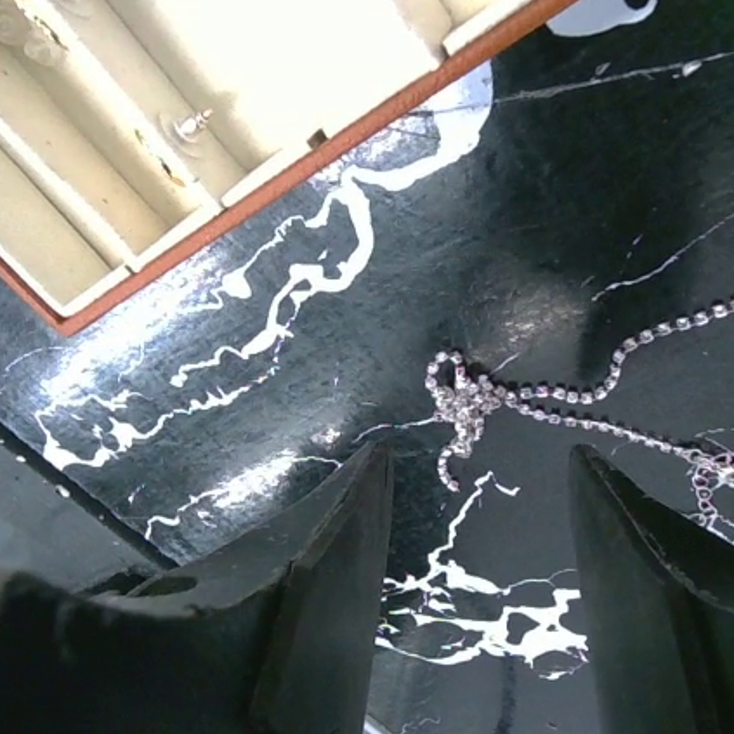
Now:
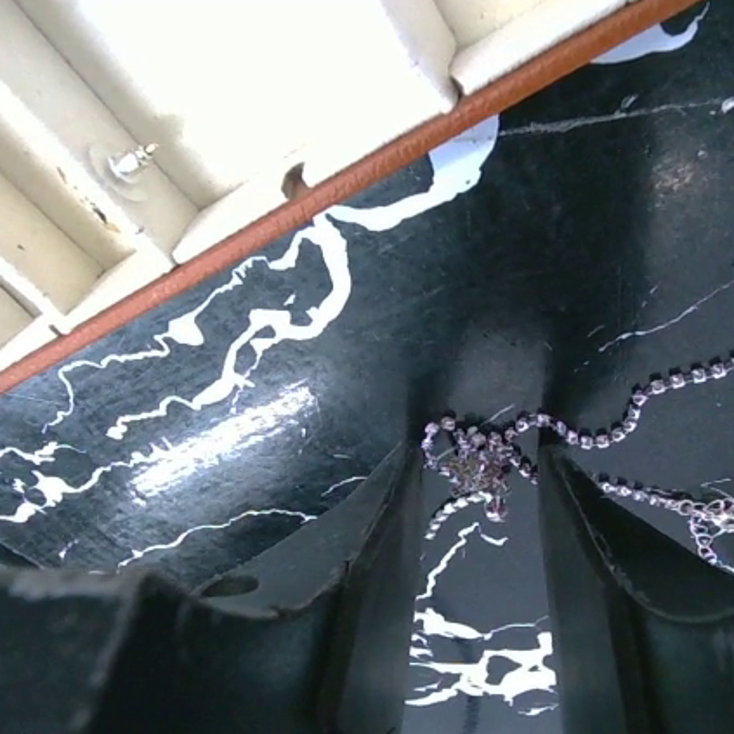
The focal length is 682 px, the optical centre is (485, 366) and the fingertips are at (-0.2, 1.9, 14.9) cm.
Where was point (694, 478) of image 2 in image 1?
[689, 427]
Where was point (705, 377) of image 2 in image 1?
[689, 325]
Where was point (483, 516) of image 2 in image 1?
[496, 464]
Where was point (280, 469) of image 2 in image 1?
[315, 417]
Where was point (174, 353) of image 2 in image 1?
[226, 305]
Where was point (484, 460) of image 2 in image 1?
[494, 408]
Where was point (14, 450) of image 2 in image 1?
[94, 397]
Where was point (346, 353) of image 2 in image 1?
[371, 304]
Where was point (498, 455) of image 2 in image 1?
[507, 403]
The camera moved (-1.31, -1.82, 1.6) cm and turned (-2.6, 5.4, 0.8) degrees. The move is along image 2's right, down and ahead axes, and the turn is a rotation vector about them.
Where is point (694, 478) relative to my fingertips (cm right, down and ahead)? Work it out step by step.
Same point in image 1: (689, 427)
Lens distortion: small
Without the rotation = (689, 427) rotated by (2.6, -5.4, -0.8) degrees = (621, 393)
Shift in y = 393 − 478 = -85 px
Pixels from centre = 393 − 366 = 27 px
Depth = (focal length × move down − pixels from centre × move ahead) ÷ shift = (682 × (-1.82) − 27 × 1.6) ÷ (-85) = (-1241.24 − 43.2) ÷ (-85) = -1284.44 ÷ (-85) = 15.1 cm
Right of the camera = (x − centre x) × depth ÷ focal length = (694 − 485) × 15.1 ÷ 682 = 4.6 cm
Down from the camera = (y − centre y) × depth ÷ focal length = (478 − 366) × 15.1 ÷ 682 = 2.5 cm
From the fingertips = (right, down, depth) − fingertips = (4.6, 2.5, 15.1) − (-0.2, 1.9, 14.9) = (4.8, 0.6, 0.2) cm
Would closing now pinch that exact spot? maybe
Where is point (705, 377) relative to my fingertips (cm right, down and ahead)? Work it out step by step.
Same point in image 1: (689, 325)
Lens distortion: small
Without the rotation = (689, 325) rotated by (2.6, -5.4, -0.8) degrees = (621, 293)
Shift in x = 621 − 705 = -84 px
Pixels from centre = 621 − 485 = 136 px
Depth = (focal length × move right − pixels from centre × move ahead) ÷ shift = (682 × (-1.31) − 136 × 1.6) ÷ (-84) = (-893.42 − 217.6) ÷ (-84) = -1111.02 ÷ (-84) = 13.2 cm
Right of the camera = (x − centre x) × depth ÷ focal length = (705 − 485) × 13.2 ÷ 682 = 4.3 cm
Down from the camera = (y − centre y) × depth ÷ focal length = (377 − 366) × 13.2 ÷ 682 = 0.2 cm
From the fingertips = (right, down, depth) − fingertips = (4.3, 0.2, 13.2) − (-0.2, 1.9, 14.9) = (4.5, -1.7, -1.7) cm
Would closing now pinch that exact spot? no
